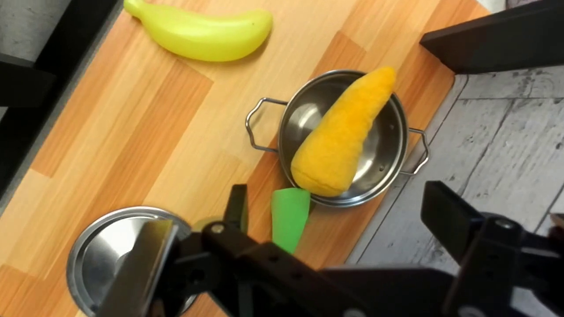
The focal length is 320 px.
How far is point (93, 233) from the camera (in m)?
0.236
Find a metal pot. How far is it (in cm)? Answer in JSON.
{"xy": [382, 157], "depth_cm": 26.0}
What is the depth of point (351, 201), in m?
0.250
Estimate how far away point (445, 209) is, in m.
0.134
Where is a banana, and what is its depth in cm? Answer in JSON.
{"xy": [204, 38], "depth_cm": 21.0}
